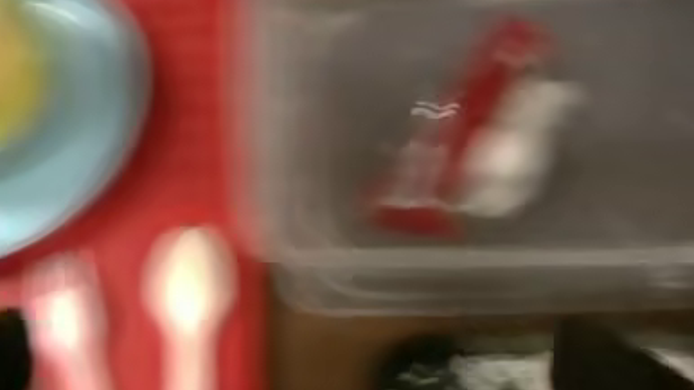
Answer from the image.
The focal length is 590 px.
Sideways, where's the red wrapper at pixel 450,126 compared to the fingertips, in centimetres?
Right by 7.5cm.
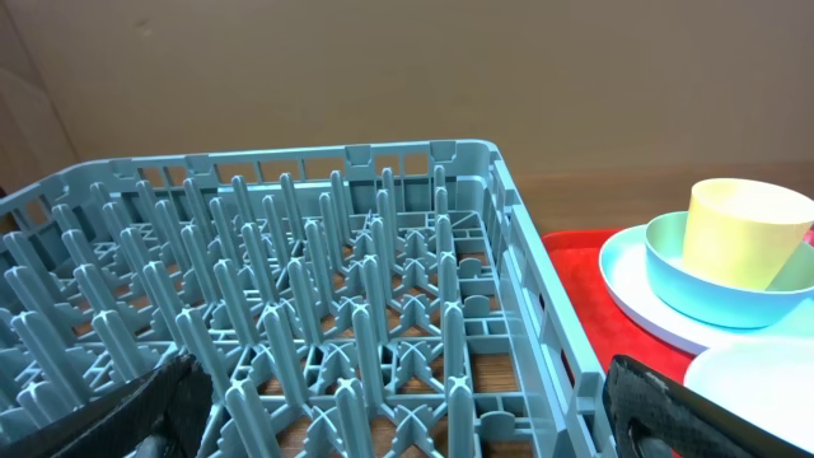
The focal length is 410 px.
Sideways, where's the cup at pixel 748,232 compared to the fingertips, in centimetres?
Right by 24.4cm.
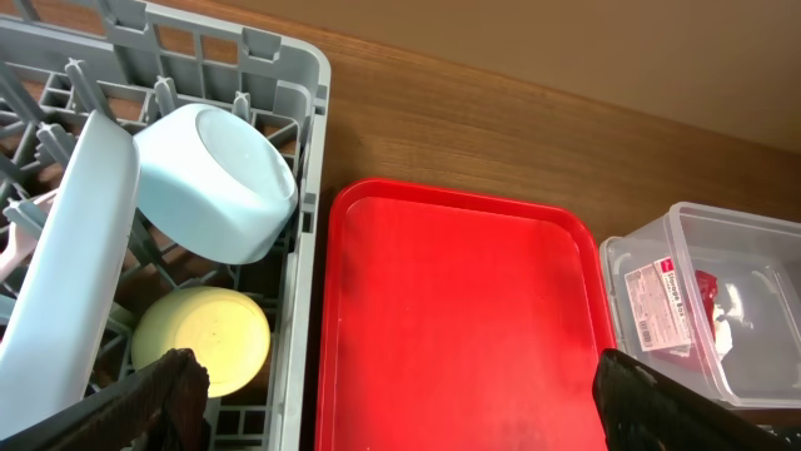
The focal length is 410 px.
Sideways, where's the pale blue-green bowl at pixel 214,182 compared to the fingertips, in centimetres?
Left by 10.9cm.
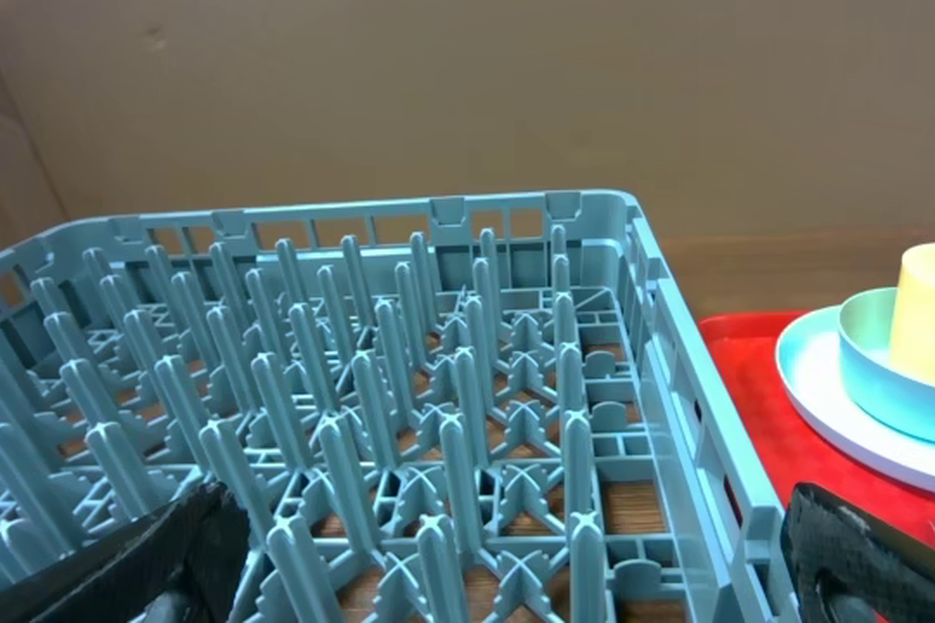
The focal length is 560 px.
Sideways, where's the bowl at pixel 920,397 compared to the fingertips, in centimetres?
Right by 22.0cm.
